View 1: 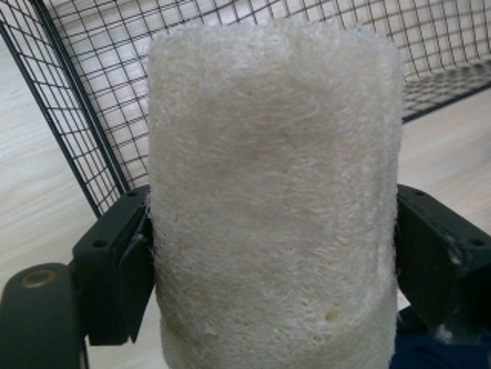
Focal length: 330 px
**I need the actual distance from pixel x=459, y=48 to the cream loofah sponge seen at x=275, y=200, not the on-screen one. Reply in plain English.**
Straight line: 30.8 centimeters.

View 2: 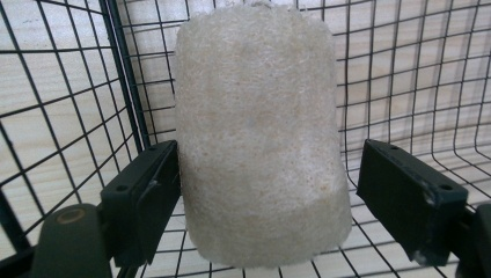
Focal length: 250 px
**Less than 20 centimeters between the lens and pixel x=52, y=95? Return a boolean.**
true

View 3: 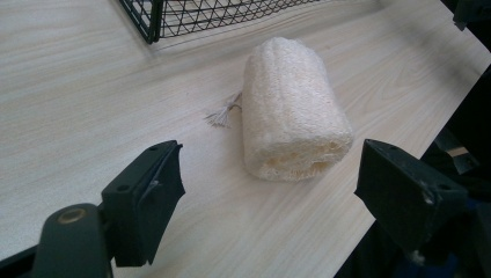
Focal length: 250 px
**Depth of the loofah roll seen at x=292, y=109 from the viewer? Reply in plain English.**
Roughly 13.6 centimeters from the viewpoint.

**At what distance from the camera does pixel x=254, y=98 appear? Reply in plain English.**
I'd estimate 15.3 centimeters.

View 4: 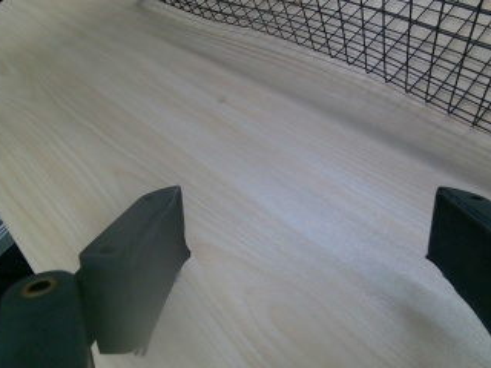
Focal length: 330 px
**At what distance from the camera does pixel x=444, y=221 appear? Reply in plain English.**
The depth is 8.9 centimeters.

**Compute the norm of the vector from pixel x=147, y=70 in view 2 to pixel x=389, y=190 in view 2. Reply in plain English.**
11.5 centimeters

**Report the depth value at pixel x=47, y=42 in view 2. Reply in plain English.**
Somewhere near 11.7 centimeters.

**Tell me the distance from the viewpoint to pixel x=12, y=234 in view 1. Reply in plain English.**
Depth: 23.5 centimeters.

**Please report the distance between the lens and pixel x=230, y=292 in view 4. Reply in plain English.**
That's 15.7 centimeters.

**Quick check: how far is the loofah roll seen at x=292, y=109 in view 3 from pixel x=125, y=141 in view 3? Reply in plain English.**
roughly 10.2 centimeters

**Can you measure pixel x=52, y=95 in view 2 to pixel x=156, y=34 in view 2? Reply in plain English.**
They're about 6.2 centimeters apart.

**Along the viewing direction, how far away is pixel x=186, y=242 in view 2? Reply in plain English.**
Depth: 16.3 centimeters.

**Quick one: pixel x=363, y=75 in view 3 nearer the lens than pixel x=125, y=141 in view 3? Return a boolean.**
false

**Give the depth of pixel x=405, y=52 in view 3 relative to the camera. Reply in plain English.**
34.5 centimeters from the camera.

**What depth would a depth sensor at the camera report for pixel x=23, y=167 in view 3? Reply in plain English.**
About 12.8 centimeters.

